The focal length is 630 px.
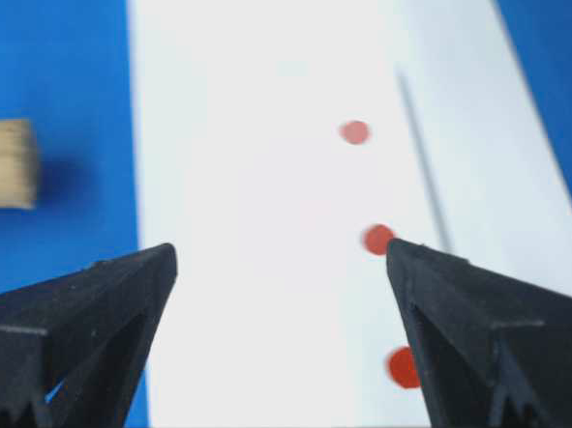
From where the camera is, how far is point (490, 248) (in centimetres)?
30.8

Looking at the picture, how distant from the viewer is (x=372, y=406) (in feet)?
0.893

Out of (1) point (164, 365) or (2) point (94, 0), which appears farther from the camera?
(2) point (94, 0)

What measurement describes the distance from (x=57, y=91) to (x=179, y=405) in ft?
0.598

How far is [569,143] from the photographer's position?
34.5 centimetres

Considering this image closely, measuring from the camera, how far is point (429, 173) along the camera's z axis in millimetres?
324

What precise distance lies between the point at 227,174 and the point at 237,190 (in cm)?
1.1

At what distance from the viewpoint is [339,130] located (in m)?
0.333

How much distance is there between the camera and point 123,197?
0.311 m

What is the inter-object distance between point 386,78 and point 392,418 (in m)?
0.184

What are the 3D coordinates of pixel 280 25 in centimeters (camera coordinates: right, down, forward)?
(-0.3, -11.0, 36.8)

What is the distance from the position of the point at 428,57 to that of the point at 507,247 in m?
0.123

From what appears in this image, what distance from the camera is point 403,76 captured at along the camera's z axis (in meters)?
0.356

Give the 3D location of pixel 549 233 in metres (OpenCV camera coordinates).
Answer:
(0.131, 0.010, 0.315)

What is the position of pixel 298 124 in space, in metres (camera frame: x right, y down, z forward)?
(0.007, -0.048, 0.334)

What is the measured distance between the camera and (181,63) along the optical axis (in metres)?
0.350

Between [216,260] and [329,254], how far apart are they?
0.176 feet

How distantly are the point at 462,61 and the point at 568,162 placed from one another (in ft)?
0.272

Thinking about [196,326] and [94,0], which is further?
[94,0]

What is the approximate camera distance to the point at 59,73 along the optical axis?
34.5 cm
